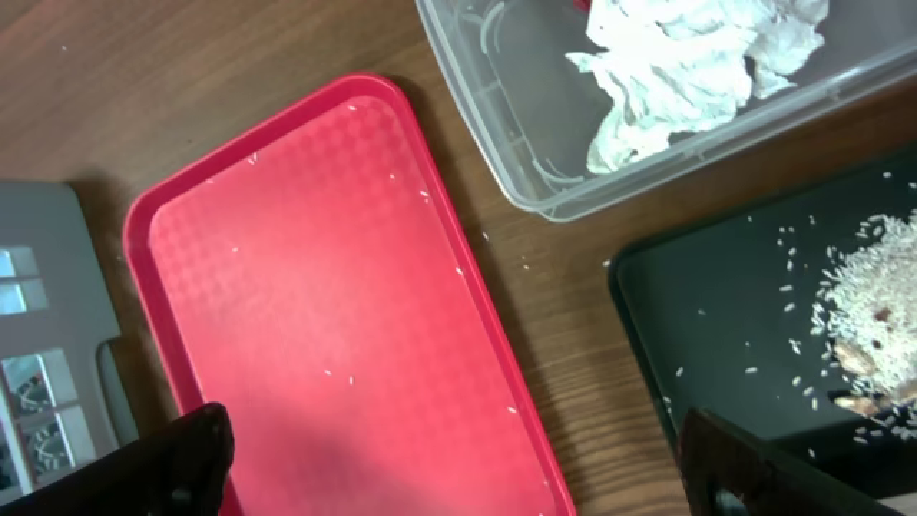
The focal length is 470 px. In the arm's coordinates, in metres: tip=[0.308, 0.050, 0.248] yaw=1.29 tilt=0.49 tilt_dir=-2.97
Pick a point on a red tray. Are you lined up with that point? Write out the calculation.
Red tray: pixel (320, 308)
Going straight down, the gripper lands at: (535, 305)
Offset right in the picture ~ -0.178 m
Offset up in the picture ~ -0.008 m
Picture right, in the arm's axes = (cos(yaw), sin(yaw)) = (cos(1.29), sin(1.29)) = (0.277, 0.961)
Picture up, in the arm's axes = (-sin(yaw), cos(yaw)) = (-0.961, 0.277)
Move = offset right * picture right + offset up * picture up = -0.178 * (0.277, 0.961) + (-0.008) * (-0.961, 0.277) = (-0.042, -0.173) m
Target = tip + move = (0.308, 0.050) + (-0.042, -0.173) = (0.266, -0.123) m
Length of the move = sqrt((-0.042)**2 + (-0.173)**2) = 0.178 m
Lined up (within 0.02 m)? 0.178 >= 0.02, so no
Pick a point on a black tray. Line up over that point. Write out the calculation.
Black tray: pixel (698, 278)
Going straight down, the gripper lands at: (535, 305)
Offset right in the picture ~ 0.111 m
Offset up in the picture ~ 0.022 m
Picture right, in the arm's axes = (cos(yaw), sin(yaw)) = (cos(1.29), sin(1.29)) = (0.277, 0.961)
Picture up, in the arm's axes = (-sin(yaw), cos(yaw)) = (-0.961, 0.277)
Move = offset right * picture right + offset up * picture up = 0.111 * (0.277, 0.961) + 0.022 * (-0.961, 0.277) = (0.010, 0.113) m
Target = tip + move = (0.308, 0.050) + (0.010, 0.113) = (0.318, 0.163) m
Length of the move = sqrt(0.010**2 + 0.113**2) = 0.113 m
Lined up to begin with (within 0.02 m)? 0.113 >= 0.02, so no
